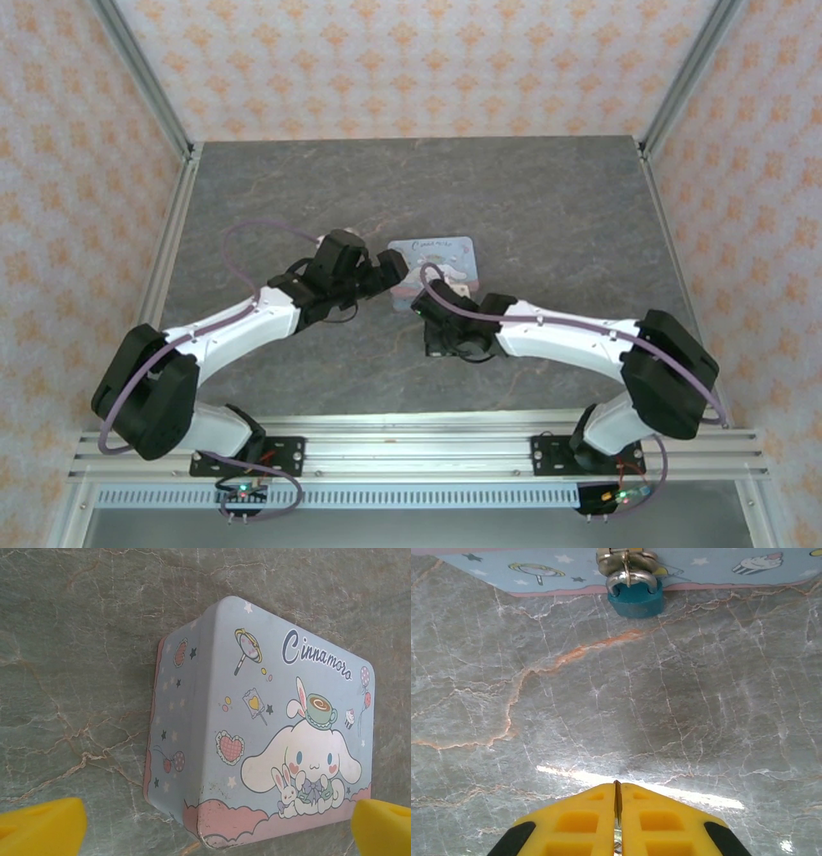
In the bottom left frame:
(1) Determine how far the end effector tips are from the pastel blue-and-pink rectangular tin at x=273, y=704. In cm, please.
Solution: Around 7.8 centimeters to the pastel blue-and-pink rectangular tin at x=273, y=704.
